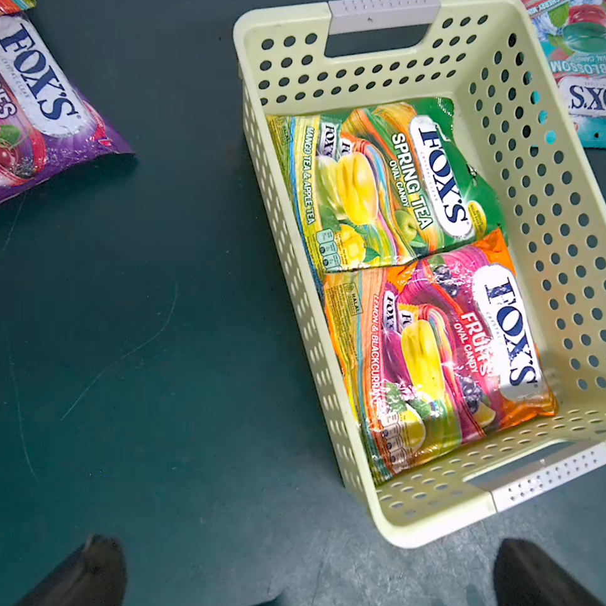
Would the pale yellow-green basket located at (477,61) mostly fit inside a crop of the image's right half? yes
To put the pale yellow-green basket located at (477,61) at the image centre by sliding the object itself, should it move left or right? left
